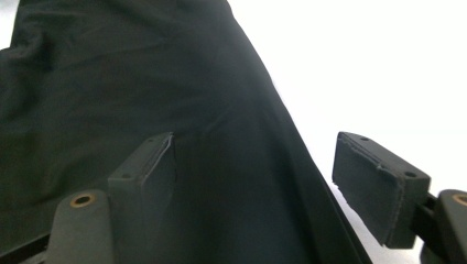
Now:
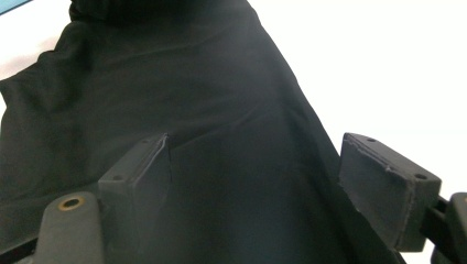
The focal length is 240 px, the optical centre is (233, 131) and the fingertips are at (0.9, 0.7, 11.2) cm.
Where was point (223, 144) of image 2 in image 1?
[197, 150]
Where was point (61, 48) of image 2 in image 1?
[17, 46]
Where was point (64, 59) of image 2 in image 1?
[21, 58]
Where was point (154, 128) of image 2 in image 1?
[121, 134]
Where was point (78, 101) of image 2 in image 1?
[36, 106]
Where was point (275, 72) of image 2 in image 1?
[249, 70]
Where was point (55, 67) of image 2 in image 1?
[10, 67]
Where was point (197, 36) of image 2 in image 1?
[167, 32]
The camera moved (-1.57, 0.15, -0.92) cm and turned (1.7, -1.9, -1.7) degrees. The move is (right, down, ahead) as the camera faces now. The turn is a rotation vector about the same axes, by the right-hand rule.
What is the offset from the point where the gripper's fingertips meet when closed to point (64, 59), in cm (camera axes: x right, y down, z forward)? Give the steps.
In image 1: (21, 58)
Lens distortion: small
Without the rotation = (21, 58) rotated by (-1.7, 1.9, 1.7) degrees = (39, 62)
Parallax in x = 39 - 64 = -25 px
Pixels from centre = 39 - 233 = -194 px
Depth = (focal length · move right - pixels from centre · move ahead) / parallax = (240 · (-1.57) - (-194) · (-0.92)) / (-25) = (-376.8 - 178.48) / (-25) = -555.28 / (-25) = 22.2 cm
Right of the camera ≈ -15.8 cm
Down from the camera ≈ -6.7 cm
From the fingertips = (right, down, depth) - fingertips = (-15.8, -6.7, 22.2) - (0.9, 0.7, 11.2) = (-16.7, -7.4, 11.0) cm
Between the fingers? no
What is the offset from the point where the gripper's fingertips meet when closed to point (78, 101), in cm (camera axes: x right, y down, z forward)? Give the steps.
In image 1: (36, 106)
Lens distortion: small
Without the rotation = (36, 106) rotated by (-1.7, 1.9, 1.7) degrees = (50, 108)
Parallax in x = 50 - 78 = -28 px
Pixels from centre = 50 - 233 = -183 px
Depth = (focal length · move right - pixels from centre · move ahead) / parallax = (240 · (-1.57) - (-183) · (-0.92)) / (-28) = (-376.8 - 168.36) / (-28) = -545.16 / (-28) = 19.5 cm
Right of the camera = (x - centre x) · depth / focal length = (78 - 233) · 19.5 / 240 = -12.6 cm
Down from the camera = (y - centre y) · depth / focal length = (101 - 131) · 19.5 / 240 = -2.4 cm
From the fingertips = (right, down, depth) - fingertips = (-12.6, -2.4, 19.5) - (0.9, 0.7, 11.2) = (-13.5, -3.1, 8.3) cm
Between the fingers? no
